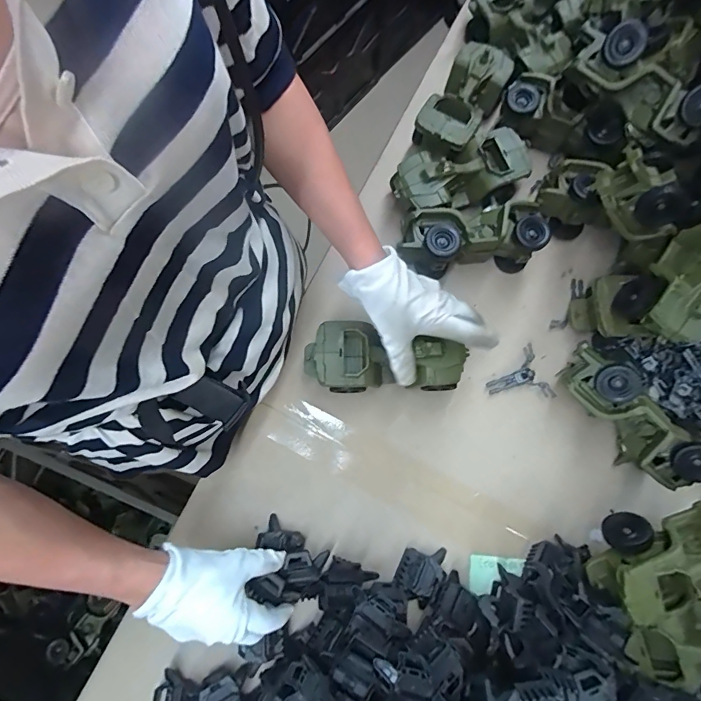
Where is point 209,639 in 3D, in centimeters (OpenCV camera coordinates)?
(-13.6, 28.1, 40.9)

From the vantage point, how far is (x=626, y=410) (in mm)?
477

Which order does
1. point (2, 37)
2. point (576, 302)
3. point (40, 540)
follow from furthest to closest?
point (576, 302)
point (40, 540)
point (2, 37)

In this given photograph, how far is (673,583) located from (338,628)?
34.3 cm

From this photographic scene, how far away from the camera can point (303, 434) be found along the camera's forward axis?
533 mm

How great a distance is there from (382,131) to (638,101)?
42.99 inches

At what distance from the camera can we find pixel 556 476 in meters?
0.53

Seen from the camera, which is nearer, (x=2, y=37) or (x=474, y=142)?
(x=2, y=37)

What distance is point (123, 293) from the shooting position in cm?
22.5

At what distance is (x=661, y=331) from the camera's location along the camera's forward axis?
45.6 centimetres

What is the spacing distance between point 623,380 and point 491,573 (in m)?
0.27

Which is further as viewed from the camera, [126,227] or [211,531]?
[211,531]

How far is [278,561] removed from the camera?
460 millimetres

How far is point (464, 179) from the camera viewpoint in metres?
0.56

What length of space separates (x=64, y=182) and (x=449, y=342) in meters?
0.39

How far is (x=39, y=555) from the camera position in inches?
13.18

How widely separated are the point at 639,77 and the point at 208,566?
729 mm

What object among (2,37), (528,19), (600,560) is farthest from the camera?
(528,19)

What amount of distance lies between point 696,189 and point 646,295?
12.2cm

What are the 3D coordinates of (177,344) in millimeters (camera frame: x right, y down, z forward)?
(-124, -4, 301)

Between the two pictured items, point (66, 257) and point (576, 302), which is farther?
point (576, 302)

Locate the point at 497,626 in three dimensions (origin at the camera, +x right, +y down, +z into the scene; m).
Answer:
(0.156, 0.293, 0.447)

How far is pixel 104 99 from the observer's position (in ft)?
0.56
